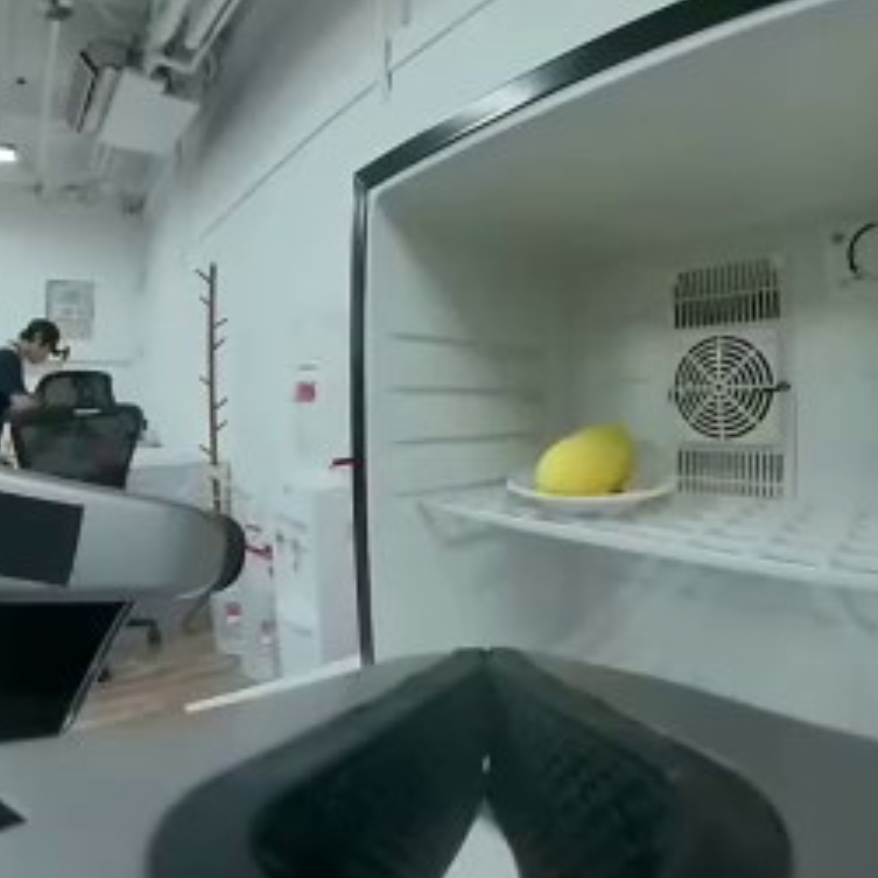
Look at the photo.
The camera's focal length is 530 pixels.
From the round fan grille located at [725, 390] to the white plate located at [592, 494] it is 14.9 cm.
From the image, the width of the round fan grille is estimated at 8.4 cm.
